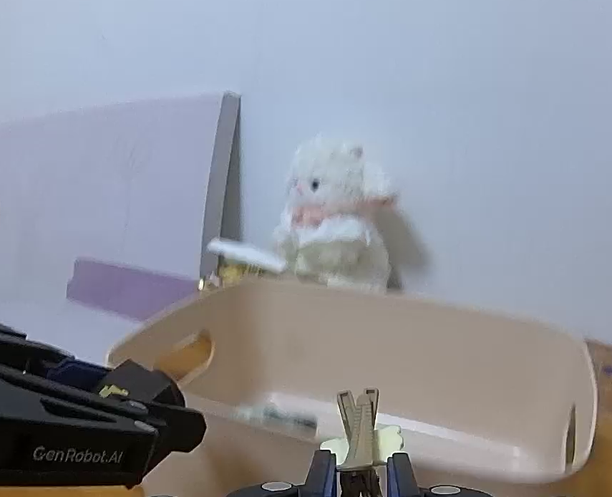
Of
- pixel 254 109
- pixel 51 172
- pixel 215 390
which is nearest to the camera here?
pixel 215 390

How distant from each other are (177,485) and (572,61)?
0.608 m

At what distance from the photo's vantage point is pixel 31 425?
0.418 feet

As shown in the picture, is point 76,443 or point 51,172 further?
point 51,172

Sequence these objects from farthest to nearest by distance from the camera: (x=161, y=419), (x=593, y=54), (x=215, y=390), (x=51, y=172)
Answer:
(x=51, y=172) → (x=593, y=54) → (x=215, y=390) → (x=161, y=419)

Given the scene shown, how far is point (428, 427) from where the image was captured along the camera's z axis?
1.398ft

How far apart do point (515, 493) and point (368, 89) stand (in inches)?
23.98

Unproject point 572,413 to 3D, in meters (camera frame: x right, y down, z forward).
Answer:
(0.178, 0.106, 0.313)

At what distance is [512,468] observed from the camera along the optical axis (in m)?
0.370

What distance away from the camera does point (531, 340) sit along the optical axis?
1.231 feet

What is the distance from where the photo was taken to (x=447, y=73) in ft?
2.142

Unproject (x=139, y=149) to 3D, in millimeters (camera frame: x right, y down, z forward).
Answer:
(-288, -178, 889)

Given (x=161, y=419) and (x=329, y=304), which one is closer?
(x=161, y=419)

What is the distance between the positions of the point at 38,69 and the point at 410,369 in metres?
1.146

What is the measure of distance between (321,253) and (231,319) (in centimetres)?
21.4

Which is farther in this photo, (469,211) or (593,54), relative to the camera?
(469,211)

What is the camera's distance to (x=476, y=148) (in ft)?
2.148

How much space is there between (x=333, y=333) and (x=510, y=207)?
33.0 cm

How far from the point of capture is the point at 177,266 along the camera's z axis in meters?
0.839

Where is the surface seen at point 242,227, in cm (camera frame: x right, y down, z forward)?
(-10.5, -3.6, 88.4)

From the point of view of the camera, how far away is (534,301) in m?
0.652

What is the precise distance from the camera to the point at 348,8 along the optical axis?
2.318ft

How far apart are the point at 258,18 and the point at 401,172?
337mm
